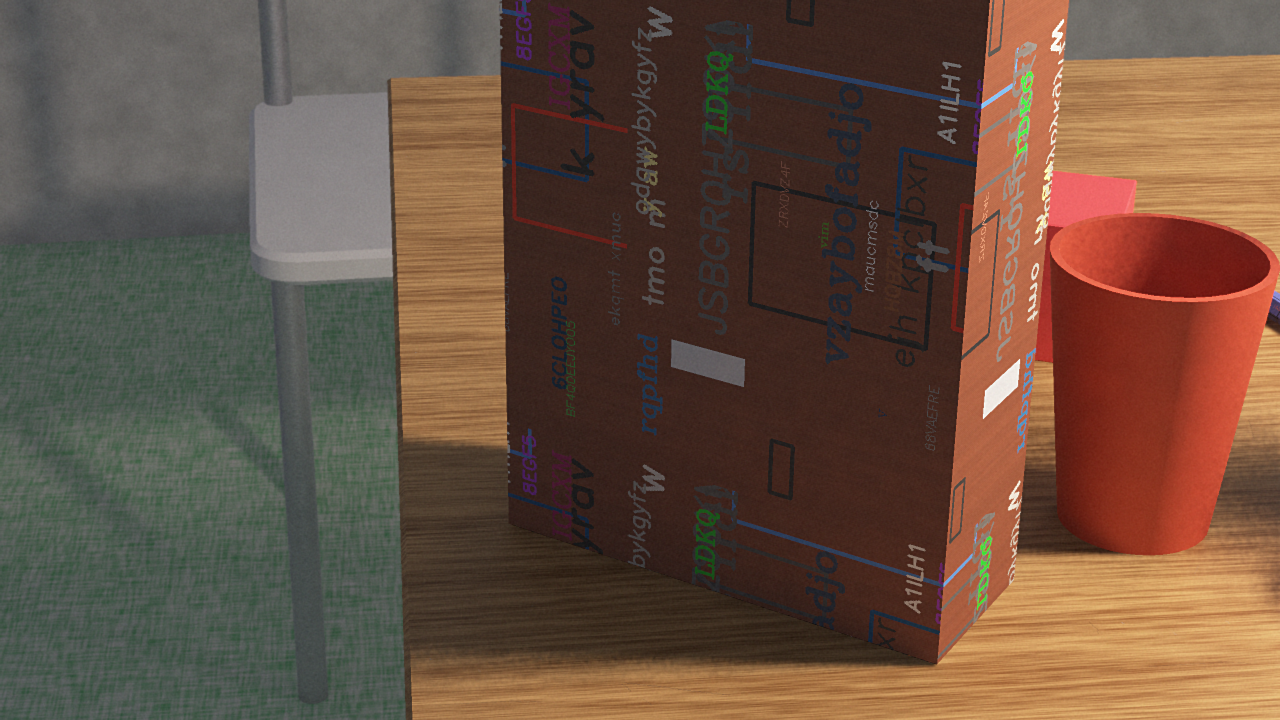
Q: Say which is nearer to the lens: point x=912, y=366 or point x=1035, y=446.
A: Point x=912, y=366.
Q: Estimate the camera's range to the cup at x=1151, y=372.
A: 71.2 cm.
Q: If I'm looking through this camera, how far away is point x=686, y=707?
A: 66.7 cm.
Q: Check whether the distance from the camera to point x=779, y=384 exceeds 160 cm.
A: No.
